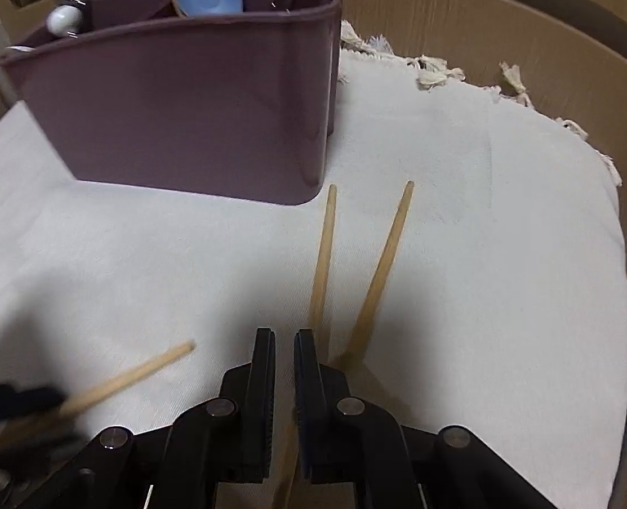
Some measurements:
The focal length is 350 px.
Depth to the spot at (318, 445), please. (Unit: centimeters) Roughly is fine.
Around 7 cm.

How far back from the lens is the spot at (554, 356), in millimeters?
Its depth is about 137 mm.

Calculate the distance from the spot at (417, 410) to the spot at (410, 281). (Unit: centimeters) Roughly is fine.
Roughly 6 cm.

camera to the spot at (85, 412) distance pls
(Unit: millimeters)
Approximately 121 mm.

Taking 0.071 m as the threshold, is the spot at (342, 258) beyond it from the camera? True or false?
True

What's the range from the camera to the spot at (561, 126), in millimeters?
Looks like 210 mm.

